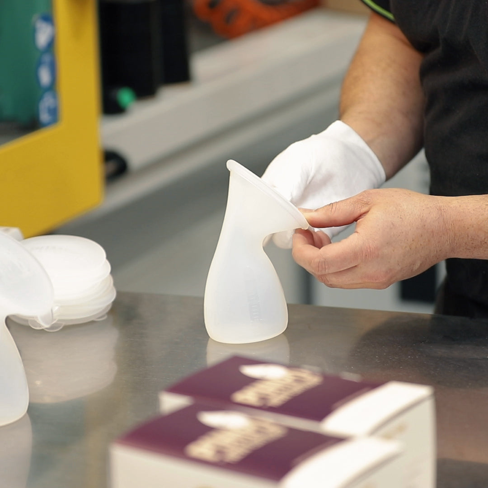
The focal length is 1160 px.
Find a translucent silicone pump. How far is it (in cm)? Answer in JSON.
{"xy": [247, 262], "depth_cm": 75.4}
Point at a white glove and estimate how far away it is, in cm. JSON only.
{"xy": [324, 172], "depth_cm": 83.1}
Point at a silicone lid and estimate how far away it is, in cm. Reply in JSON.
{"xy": [68, 255], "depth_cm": 81.3}
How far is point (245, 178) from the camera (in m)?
0.72
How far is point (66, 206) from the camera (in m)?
1.11
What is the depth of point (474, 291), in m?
0.86
